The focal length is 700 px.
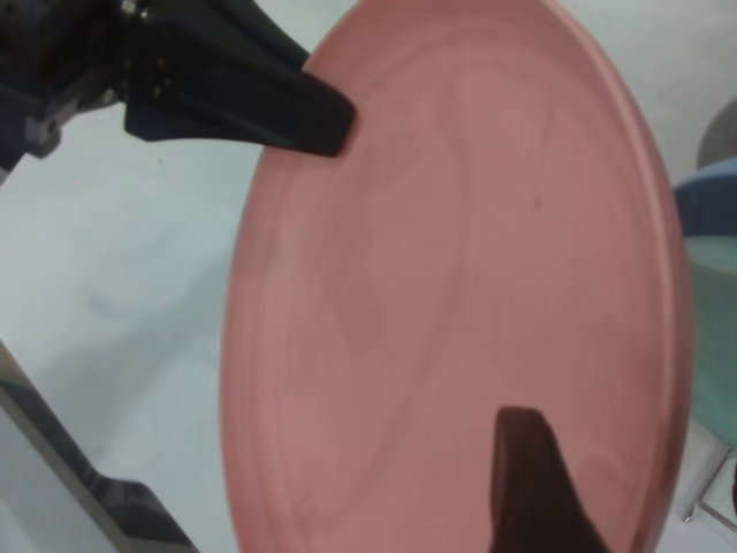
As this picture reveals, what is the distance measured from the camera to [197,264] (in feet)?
1.941

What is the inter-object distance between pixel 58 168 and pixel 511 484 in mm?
757

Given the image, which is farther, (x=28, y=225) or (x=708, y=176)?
(x=28, y=225)

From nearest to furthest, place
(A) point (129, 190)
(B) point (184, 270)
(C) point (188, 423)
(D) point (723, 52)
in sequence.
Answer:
(D) point (723, 52)
(C) point (188, 423)
(B) point (184, 270)
(A) point (129, 190)

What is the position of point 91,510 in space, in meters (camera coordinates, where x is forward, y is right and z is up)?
(0.946, -0.362, -0.306)

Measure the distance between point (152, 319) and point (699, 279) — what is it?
462mm

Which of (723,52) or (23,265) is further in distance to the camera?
(23,265)

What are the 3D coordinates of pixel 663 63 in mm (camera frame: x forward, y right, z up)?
(467, 199, 144)

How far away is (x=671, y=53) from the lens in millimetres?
468

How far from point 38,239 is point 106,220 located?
9.5 cm

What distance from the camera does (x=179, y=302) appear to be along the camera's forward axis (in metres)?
0.583

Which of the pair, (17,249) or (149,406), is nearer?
(149,406)

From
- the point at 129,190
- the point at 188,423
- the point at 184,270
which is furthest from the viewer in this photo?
the point at 129,190

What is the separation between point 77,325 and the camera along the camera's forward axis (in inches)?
24.92

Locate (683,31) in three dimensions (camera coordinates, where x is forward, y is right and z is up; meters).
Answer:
(0.471, 0.214, 0.167)

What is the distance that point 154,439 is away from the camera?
53.4cm

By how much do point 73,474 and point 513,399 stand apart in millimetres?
962

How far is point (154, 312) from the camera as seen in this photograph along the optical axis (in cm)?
59.3

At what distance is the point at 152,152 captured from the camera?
684 millimetres

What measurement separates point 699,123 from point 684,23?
0.082 meters

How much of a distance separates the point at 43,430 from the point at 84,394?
53.8 cm

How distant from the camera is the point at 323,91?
240 millimetres

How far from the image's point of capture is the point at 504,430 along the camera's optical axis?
0.114 meters
